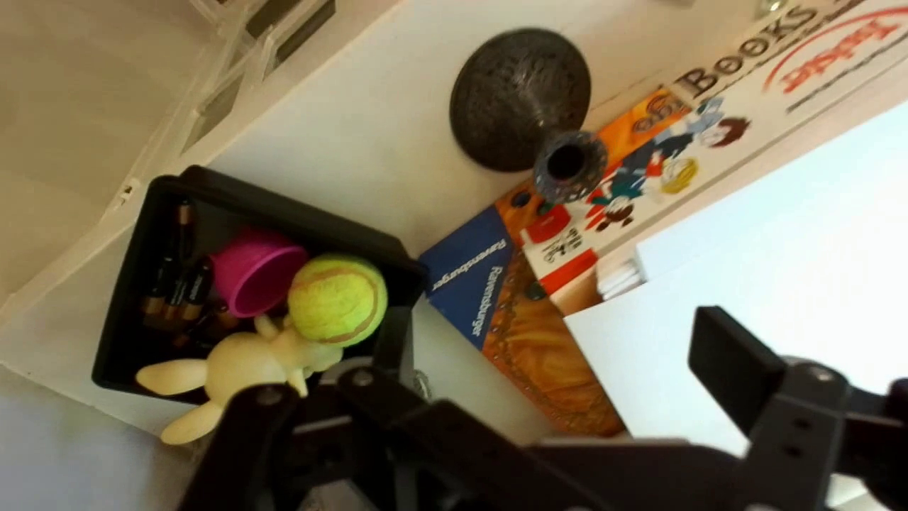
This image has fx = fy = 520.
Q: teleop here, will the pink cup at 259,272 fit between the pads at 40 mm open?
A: nope
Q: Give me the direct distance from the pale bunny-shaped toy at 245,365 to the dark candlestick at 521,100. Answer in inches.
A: 10.0 in
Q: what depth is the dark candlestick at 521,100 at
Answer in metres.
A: 0.317 m
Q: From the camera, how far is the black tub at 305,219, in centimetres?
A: 31.2 cm
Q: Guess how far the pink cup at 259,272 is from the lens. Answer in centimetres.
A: 33.4 cm
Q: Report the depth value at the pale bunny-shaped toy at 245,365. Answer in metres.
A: 0.358 m
